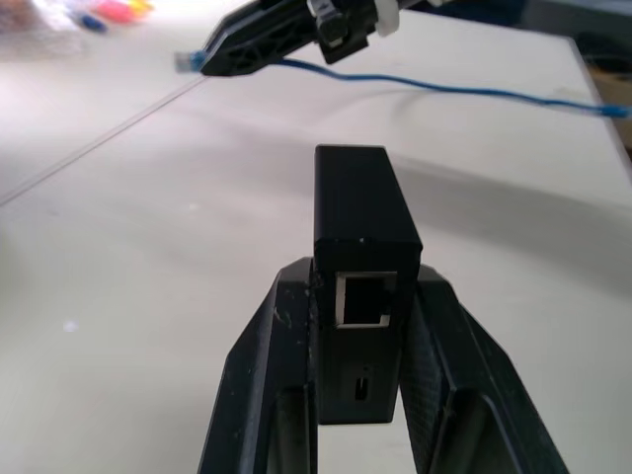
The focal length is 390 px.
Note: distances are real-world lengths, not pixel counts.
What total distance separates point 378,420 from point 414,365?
26mm

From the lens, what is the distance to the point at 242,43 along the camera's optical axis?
7.82 inches

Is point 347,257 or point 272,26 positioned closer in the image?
point 347,257

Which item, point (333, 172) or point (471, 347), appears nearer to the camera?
point (471, 347)

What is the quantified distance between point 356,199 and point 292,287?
0.02 meters

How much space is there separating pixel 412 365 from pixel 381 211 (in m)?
0.03

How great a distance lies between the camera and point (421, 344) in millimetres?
71

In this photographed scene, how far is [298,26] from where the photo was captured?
195mm

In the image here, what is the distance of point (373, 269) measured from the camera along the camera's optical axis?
7.3 centimetres

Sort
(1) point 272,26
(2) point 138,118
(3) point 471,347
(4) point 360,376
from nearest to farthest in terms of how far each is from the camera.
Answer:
(3) point 471,347, (4) point 360,376, (1) point 272,26, (2) point 138,118

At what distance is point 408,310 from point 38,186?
26.2cm

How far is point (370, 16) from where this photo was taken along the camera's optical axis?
7.48 inches

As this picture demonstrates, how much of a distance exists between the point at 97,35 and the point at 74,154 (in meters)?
0.27

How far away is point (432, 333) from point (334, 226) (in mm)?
26

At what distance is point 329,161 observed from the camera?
98 mm

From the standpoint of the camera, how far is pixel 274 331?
6.7 cm

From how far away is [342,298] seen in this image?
0.252 feet

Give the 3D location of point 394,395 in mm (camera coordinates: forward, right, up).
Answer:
(88, 18, -36)

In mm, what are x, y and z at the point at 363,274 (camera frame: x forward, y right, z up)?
(74, 9, -7)

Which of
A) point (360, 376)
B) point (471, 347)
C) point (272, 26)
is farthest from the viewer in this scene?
point (272, 26)

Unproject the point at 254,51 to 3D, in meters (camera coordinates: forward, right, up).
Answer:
(0.202, -0.032, 0.098)

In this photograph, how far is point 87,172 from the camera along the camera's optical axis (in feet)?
0.85
